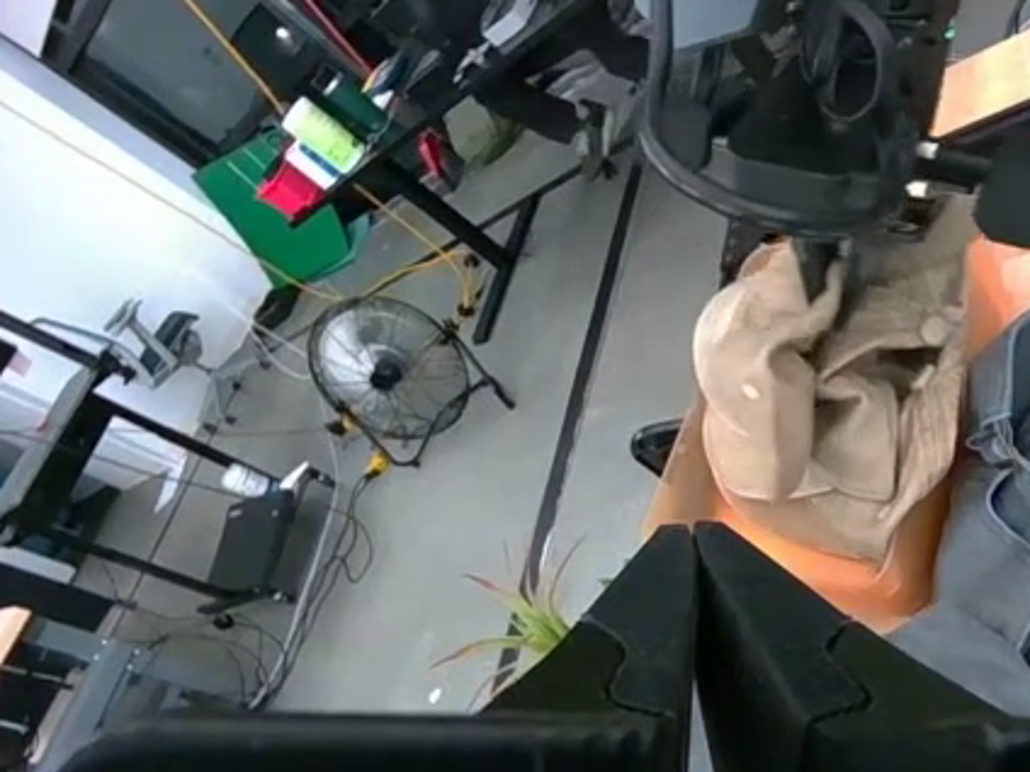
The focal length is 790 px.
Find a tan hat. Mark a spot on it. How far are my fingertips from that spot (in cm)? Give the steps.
Where the fingertips would meet: at (694, 562), depth: about 11.0 cm
Tan hat: at (834, 394), depth: about 41.9 cm
Ahead = object depth - fingertip depth = 41.9 - 11.0 = 30.9 cm
Right of the fingertips: about 10.3 cm
Down from the fingertips: about -3.5 cm
Straight-line distance = sqrt(ahead^2 + right^2 + down^2) = sqrt(30.9^2 + 10.3^2 + (-3.5)^2) = 32.8 cm
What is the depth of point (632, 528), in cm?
197.6
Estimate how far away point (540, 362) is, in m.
2.708
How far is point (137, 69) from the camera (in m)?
4.471
